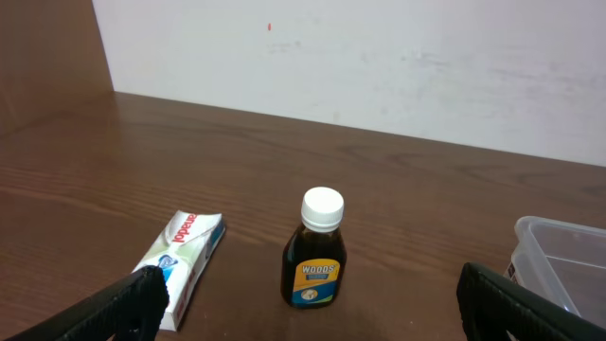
Query: Which way, left or right, should the robot turn its wrist to bring the container located at [559, 257] to the middle of the picture?
Result: right
Query: Taking image rows numbered from the top, is the row of the white cap located at [323, 199] minus the row of the bottle located at [314, 256] positive or negative?
Result: negative
